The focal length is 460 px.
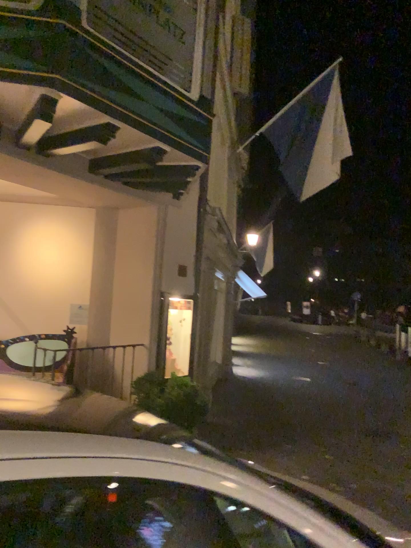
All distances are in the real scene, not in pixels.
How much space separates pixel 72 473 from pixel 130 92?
3.14 m

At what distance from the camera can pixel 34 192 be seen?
4.85 m

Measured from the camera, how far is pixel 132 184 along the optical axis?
4641 mm

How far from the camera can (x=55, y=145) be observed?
3695mm

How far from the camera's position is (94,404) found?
117 centimetres

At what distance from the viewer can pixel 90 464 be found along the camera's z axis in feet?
2.96

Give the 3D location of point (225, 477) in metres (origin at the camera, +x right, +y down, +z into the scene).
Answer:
(0.05, 0.49, 1.06)

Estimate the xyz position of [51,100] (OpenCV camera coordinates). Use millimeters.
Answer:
(-1030, -1125, 3059)

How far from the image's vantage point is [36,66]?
9.64ft

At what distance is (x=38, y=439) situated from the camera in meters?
0.90

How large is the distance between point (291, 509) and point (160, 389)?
352cm

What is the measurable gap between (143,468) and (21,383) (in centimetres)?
62

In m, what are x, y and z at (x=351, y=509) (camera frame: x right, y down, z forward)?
(0.62, 1.02, 1.92)

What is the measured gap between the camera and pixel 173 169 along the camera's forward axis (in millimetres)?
4344

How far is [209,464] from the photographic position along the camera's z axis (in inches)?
42.8

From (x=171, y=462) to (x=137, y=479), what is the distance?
96mm

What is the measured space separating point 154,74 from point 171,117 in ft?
1.20
